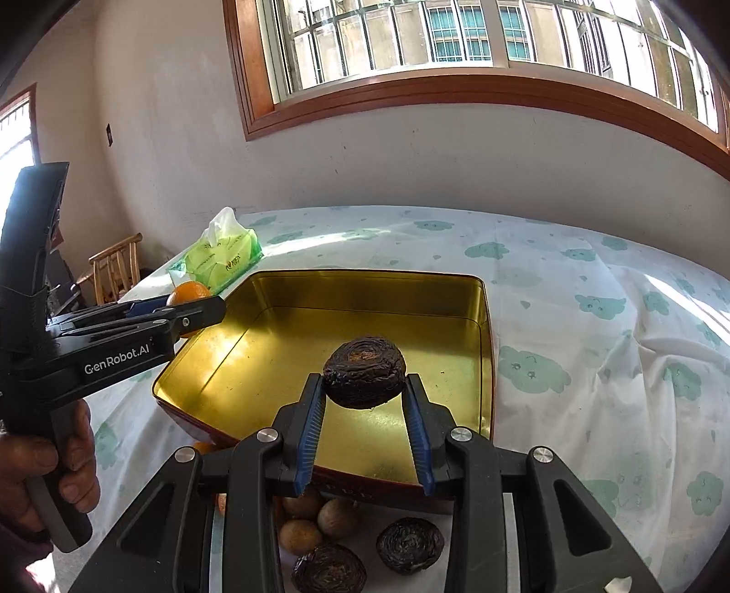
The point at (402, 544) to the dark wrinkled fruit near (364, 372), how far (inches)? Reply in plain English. About 3.7 inches, straight-line.
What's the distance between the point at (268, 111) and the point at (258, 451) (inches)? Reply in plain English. That's roughly 38.7 inches.
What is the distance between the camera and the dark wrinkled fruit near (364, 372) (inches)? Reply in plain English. 4.3 inches from the camera.
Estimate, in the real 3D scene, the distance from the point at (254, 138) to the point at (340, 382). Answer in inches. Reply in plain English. My estimate is 35.9 inches.
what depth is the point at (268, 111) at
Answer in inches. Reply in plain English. Approximately 27.9 inches.
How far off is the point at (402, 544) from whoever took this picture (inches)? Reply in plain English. I'd say 4.0 inches.
